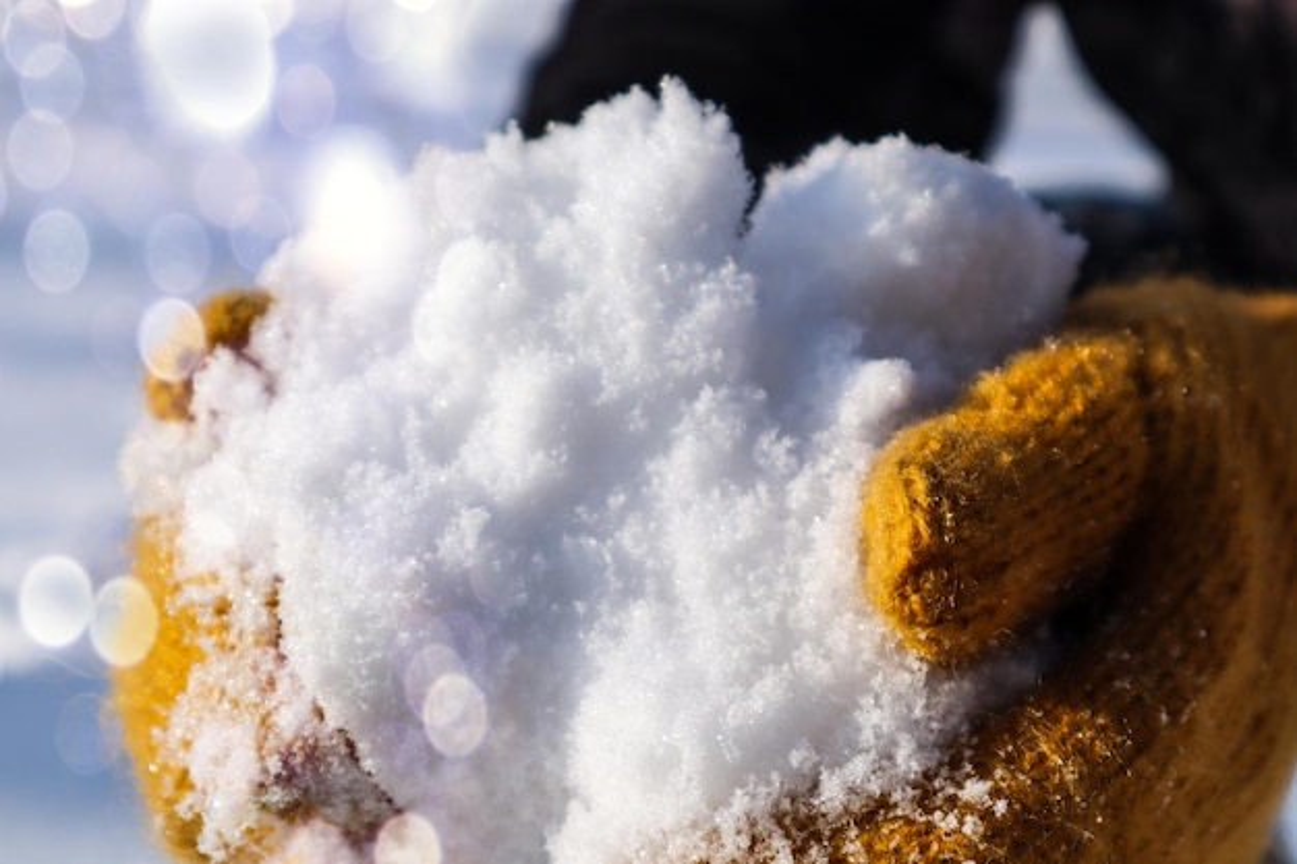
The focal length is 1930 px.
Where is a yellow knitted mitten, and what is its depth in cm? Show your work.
Position in the image: (208, 635)
Opposite edges: (199, 311), (253, 858)
Size in the image = √((253 − 199)² + (858 − 311)²) = 550 px
Actual size ≈ 10.5 cm
Distance = focal length × actual size ÷ size in the image = 1930 × 10.5 ÷ 550 = 36.8 cm
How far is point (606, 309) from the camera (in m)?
0.373
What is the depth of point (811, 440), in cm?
36.8
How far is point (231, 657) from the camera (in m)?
0.359
